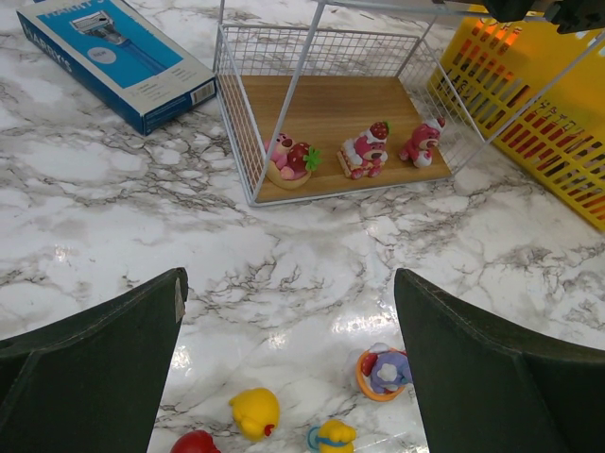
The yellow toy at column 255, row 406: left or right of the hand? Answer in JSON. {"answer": "left"}
